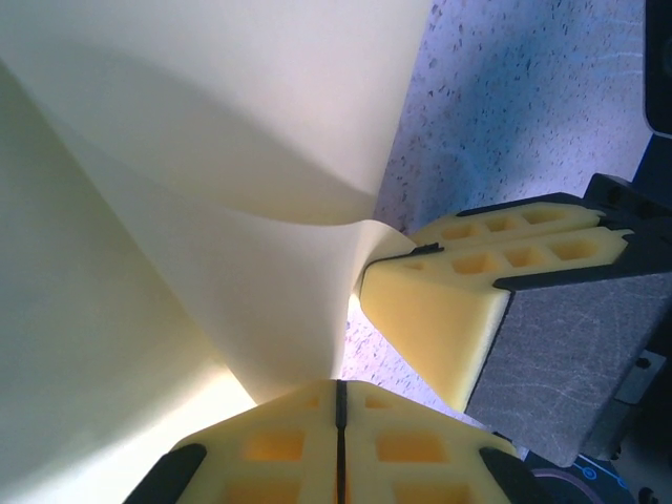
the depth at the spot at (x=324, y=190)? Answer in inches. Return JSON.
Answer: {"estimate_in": 4.0}
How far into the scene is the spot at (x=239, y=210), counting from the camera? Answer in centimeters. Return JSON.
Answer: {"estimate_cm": 8.4}
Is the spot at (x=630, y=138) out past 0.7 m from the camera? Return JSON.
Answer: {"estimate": false}
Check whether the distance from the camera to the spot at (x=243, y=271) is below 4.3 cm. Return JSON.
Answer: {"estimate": false}
